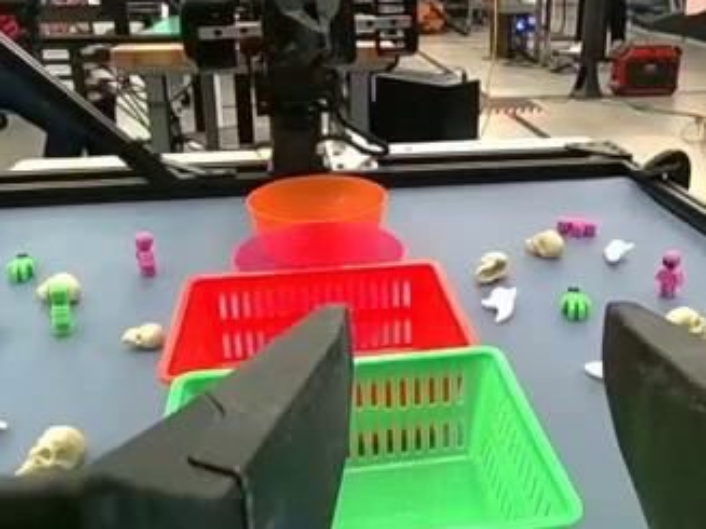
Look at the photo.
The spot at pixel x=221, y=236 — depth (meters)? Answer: It's 0.63 m away.
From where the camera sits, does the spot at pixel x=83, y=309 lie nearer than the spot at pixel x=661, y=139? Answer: Yep.
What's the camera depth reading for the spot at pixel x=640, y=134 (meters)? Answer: The depth is 3.91 m.
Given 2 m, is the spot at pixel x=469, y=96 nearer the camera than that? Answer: Nope.
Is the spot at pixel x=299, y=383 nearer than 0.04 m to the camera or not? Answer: Nope.
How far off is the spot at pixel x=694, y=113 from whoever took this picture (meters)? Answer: The camera is 4.21 m from the spot at pixel x=694, y=113.
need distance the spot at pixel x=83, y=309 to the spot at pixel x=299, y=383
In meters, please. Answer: Roughly 0.47 m in a straight line.
